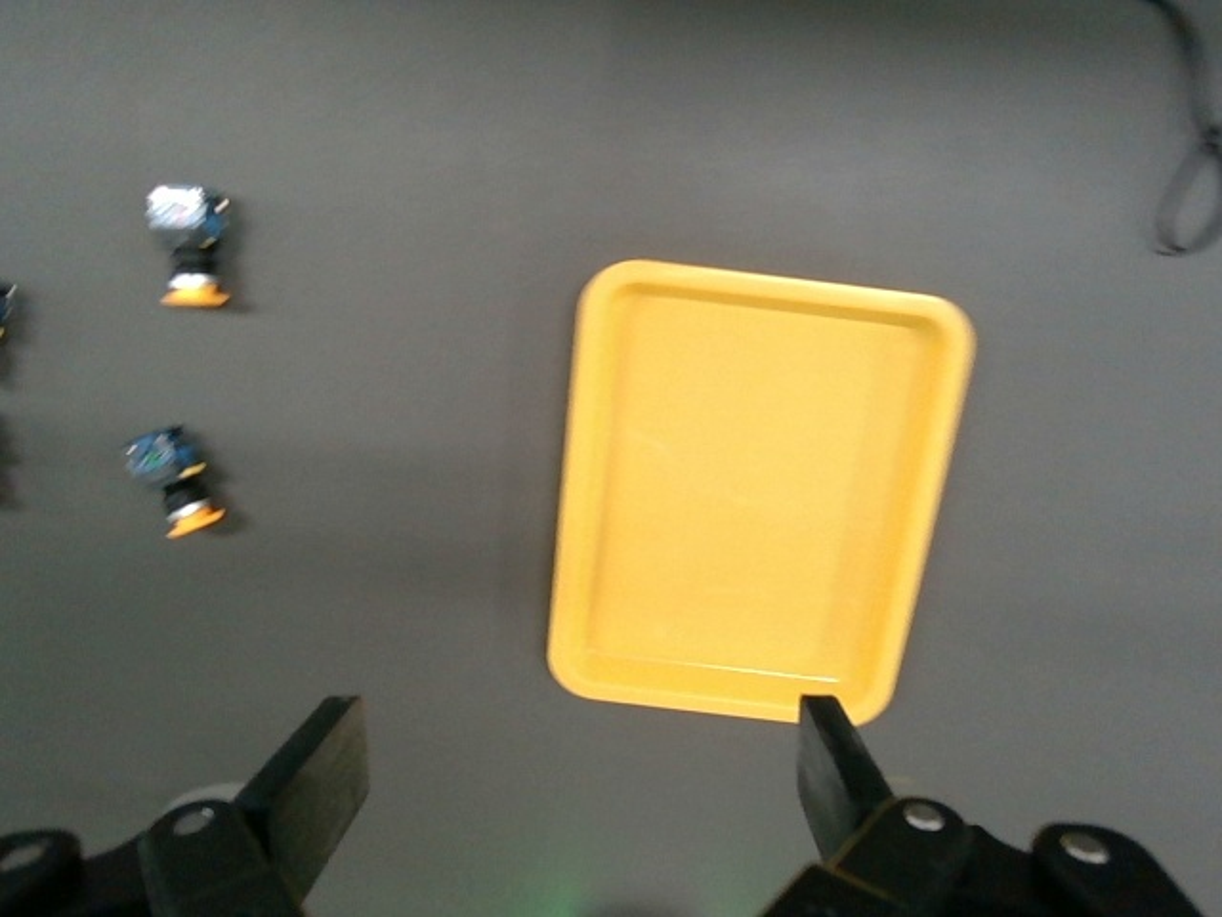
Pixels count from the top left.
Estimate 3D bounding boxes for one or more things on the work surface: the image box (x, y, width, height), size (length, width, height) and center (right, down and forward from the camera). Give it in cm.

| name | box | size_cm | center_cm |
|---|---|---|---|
| small toy figure | [145, 185, 84, 123] | [7.6, 4.6, 2.8] | [-28.9, -14.8, 51.8] |
| small toy figure | [126, 426, 99, 113] | [7.9, 4.4, 3.0] | [-32.8, 1.5, 56.2] |

